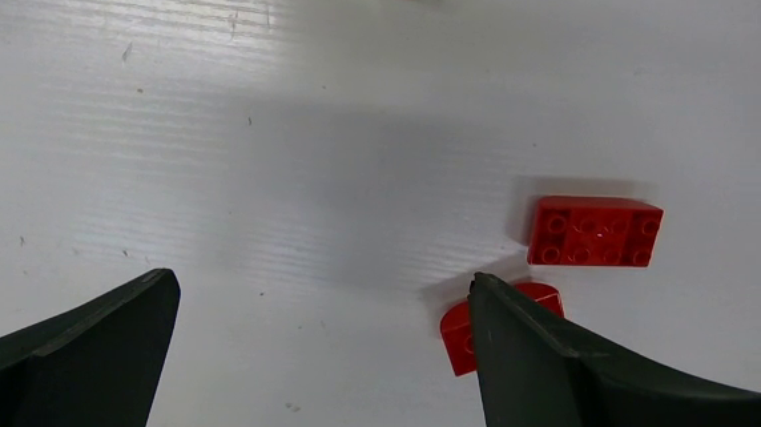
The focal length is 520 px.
Input: How wide is the red lego at (579,232), so I know how far to open the claw? No need to be exact.
Output: 3 centimeters
Input: Please report the distance between the lens and the red lego at (579,232). No need to be exact.
Output: 26 centimeters.
Input: Roughly how long would you say the red lego at (579,232) is? No need to be exact.
Output: Roughly 6 centimeters at its longest.
